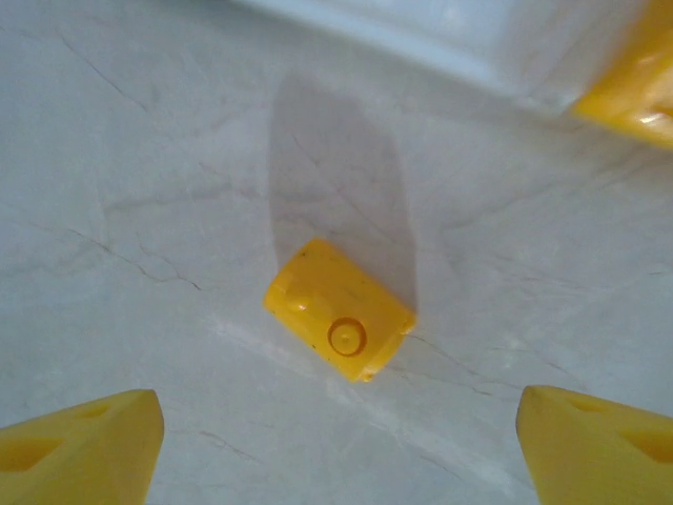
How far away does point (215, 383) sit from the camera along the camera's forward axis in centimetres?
18.4

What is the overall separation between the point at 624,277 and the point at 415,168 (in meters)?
0.081

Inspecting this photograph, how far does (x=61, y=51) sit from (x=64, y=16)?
16mm

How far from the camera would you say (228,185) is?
0.577ft

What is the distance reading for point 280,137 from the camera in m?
0.169

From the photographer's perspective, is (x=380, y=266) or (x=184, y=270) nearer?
(x=380, y=266)

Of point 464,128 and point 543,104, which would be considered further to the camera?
point 464,128

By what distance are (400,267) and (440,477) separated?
0.084m

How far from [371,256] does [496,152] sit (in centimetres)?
6.0

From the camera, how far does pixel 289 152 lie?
6.63 inches

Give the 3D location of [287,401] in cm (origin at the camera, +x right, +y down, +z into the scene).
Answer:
(-1.9, 6.3, 17.6)

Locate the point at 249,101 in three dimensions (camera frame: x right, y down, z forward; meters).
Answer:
(-0.034, -0.063, 0.171)

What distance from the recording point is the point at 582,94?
11.0 cm

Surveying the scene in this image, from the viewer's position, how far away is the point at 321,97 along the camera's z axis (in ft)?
0.536

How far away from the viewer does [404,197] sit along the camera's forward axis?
6.22 inches

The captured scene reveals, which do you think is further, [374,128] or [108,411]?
[374,128]

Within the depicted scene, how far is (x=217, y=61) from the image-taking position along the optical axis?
6.83 inches

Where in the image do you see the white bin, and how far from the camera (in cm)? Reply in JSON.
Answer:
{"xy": [421, 32], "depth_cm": 11.9}
